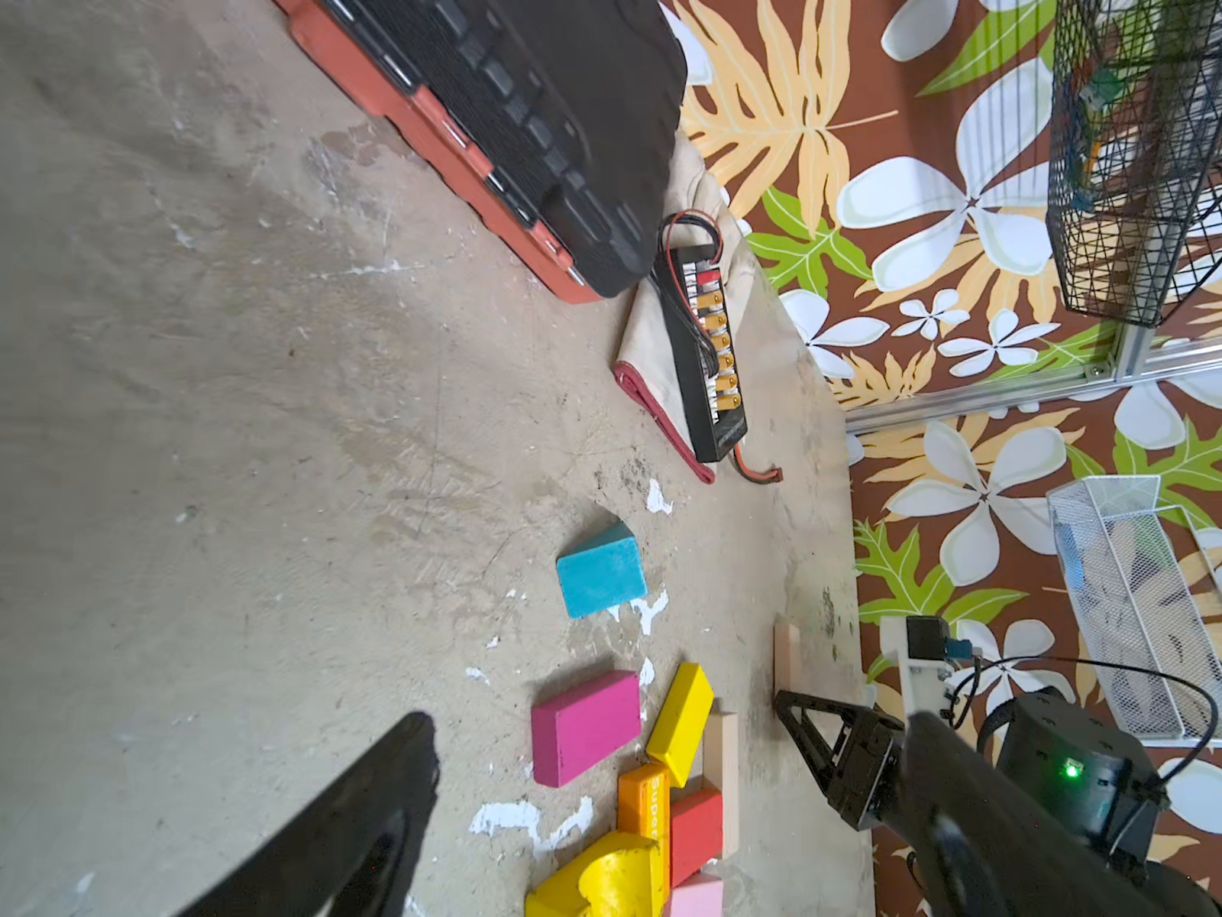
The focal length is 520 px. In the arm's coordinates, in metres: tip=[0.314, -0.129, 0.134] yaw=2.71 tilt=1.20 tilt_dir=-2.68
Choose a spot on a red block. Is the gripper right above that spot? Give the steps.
Red block: at (696, 845)
Going straight down, the gripper lands at: (311, 714)
Gap right in the picture ≈ 0.216 m
Gap up in the picture ≈ -0.081 m
Picture right, in the arm's axes = (cos(yaw), sin(yaw)) = (cos(2.71), sin(2.71)) = (-0.908, 0.418)
Picture up, in the arm's axes = (-sin(yaw), cos(yaw)) = (-0.418, -0.908)
Move = gap right × picture right + gap up × picture up = 0.216 × (-0.908, 0.418) + (-0.081) × (-0.418, -0.908) = (-0.162, 0.164) m
Target = tip + move = (0.314, -0.129) + (-0.162, 0.164) = (0.152, 0.035) m
Distance to move = √((-0.162)² + 0.164²) = 0.231 m
Lined up (within 0.02 m)? 0.231 ≥ 0.02, so no
